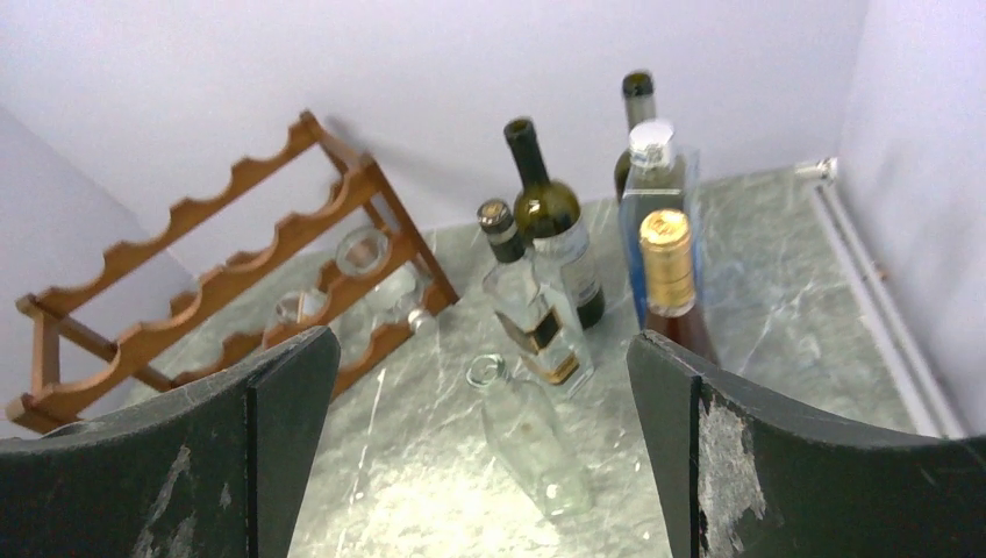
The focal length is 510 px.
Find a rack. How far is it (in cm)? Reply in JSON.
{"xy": [45, 409], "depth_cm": 48.5}
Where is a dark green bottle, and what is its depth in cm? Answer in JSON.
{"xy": [638, 84], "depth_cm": 45.7}
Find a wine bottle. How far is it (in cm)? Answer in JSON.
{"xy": [552, 229], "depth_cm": 52.5}
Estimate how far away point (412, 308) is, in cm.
70.1
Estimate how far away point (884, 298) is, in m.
0.573
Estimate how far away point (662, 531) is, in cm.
48.1
